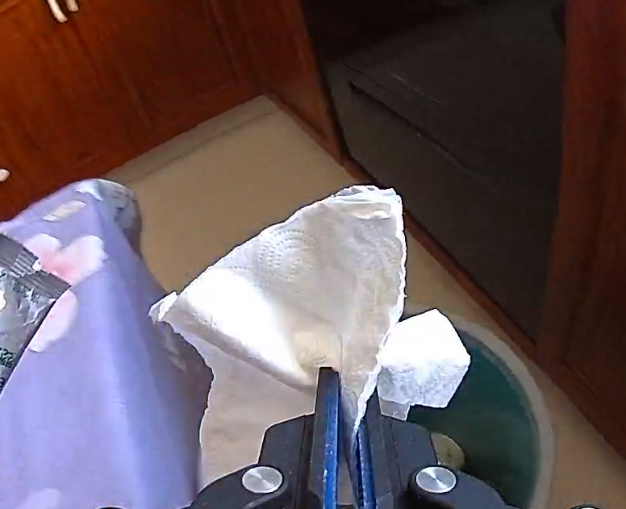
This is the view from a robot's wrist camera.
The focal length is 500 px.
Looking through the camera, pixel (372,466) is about 84 mm away.
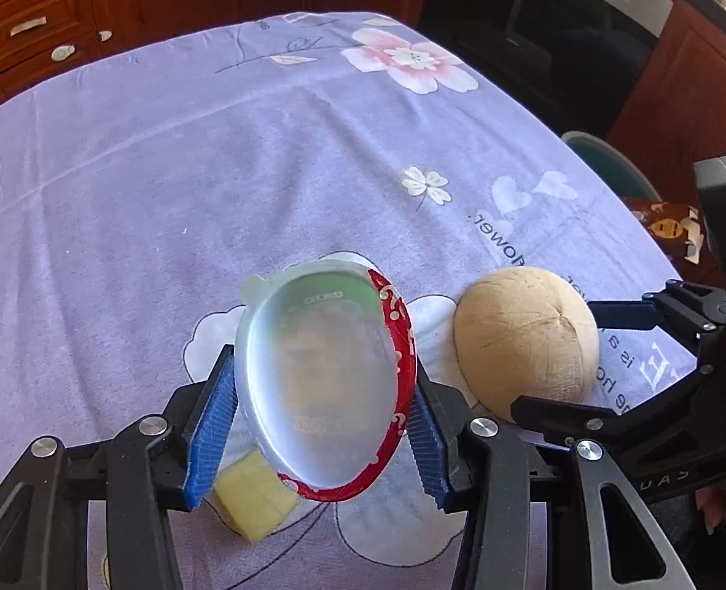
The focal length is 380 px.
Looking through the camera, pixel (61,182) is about 210 mm away.
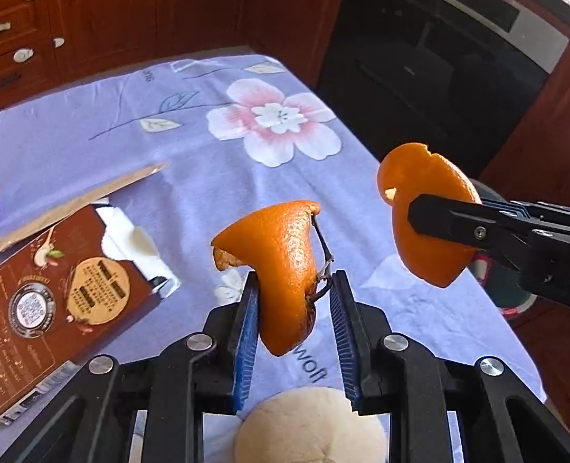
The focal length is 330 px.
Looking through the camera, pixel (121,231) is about 236 mm away.
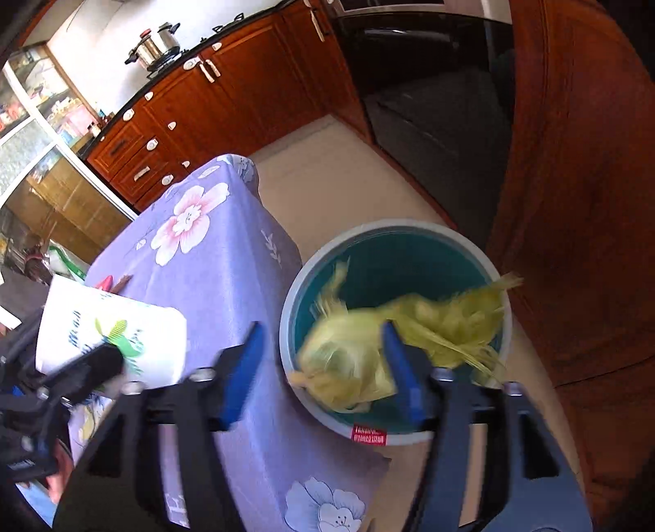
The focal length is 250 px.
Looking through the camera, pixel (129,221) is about 1137 mm away.
